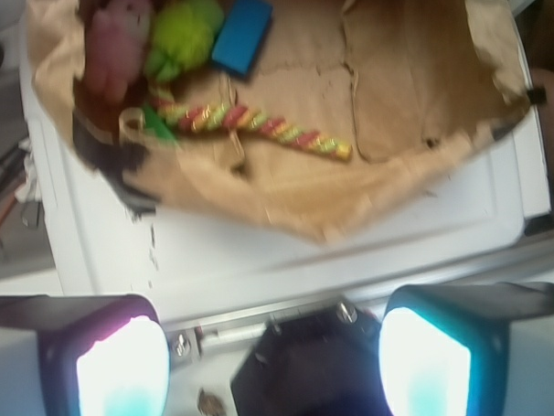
The camera sees pixel <151, 154> at a depth of 11.6 centimetres.
distance from pixel <492, 203> to pixel <23, 185> is roughly 43.4 centimetres
From the viewpoint of this photo, pixel <239, 360> is 25.7 centimetres away.
In camera coordinates, pixel <431, 108> has a depth of 26.8 centimetres.
As far as I can tell, pixel <334, 176> is 26.1 centimetres from the camera.
The camera sees pixel <23, 185> at a depth of 26.2 centimetres.
